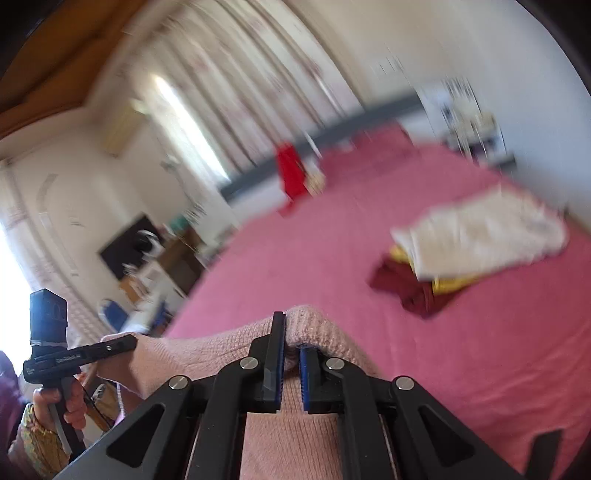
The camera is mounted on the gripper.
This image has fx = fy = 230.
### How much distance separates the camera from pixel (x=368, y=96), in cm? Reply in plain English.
Looking through the camera, pixel (x=368, y=96) is about 136.9 cm away.

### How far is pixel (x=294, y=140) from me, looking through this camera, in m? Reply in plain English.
Pixel (x=294, y=140) sits 1.590 m from the camera.

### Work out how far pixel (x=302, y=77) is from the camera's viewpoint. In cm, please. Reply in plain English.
The z-distance from the camera to pixel (x=302, y=77) is 130.6 cm.

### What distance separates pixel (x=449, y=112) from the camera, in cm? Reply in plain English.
Pixel (x=449, y=112) appears at a camera distance of 106.8 cm.

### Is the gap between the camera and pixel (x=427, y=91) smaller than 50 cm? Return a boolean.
false

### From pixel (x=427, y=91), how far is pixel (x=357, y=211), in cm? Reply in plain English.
Straight-line distance, pixel (x=427, y=91) to pixel (x=357, y=211): 129.5 cm.

